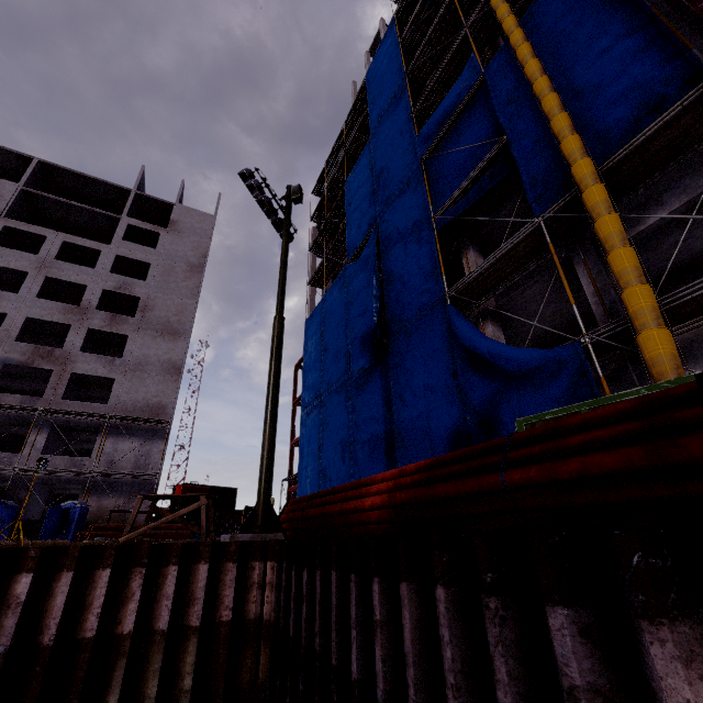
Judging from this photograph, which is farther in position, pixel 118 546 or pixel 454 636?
pixel 118 546

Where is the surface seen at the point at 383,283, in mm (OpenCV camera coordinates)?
(1649, -3438, 17891)

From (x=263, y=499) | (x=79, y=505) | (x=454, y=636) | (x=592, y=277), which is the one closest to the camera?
(x=454, y=636)

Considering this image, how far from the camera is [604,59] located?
9.16 m

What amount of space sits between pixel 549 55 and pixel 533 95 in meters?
1.11

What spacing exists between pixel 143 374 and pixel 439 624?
1265 inches

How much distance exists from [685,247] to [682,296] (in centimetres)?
576

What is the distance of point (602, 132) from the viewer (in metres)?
8.83

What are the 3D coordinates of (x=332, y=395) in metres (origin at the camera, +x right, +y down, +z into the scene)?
(-1.16, 2.67, 21.12)

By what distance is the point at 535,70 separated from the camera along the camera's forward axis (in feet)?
34.8

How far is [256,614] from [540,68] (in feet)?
51.7

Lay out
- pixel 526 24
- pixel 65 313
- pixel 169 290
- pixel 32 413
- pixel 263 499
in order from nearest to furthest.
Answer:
1. pixel 263 499
2. pixel 526 24
3. pixel 32 413
4. pixel 65 313
5. pixel 169 290

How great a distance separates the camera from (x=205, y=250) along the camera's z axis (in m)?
37.2

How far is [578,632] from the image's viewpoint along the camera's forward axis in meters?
1.88

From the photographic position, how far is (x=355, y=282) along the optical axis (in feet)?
67.5

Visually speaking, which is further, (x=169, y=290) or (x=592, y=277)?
(x=169, y=290)

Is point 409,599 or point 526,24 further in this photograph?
point 526,24

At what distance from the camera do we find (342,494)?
4.98m

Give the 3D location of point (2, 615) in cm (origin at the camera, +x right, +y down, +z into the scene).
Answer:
(-502, 380, 506)

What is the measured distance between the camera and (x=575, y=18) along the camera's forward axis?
1029 cm

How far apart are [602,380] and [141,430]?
30065 mm

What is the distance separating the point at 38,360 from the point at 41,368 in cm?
62

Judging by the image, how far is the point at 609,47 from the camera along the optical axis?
9.12 m
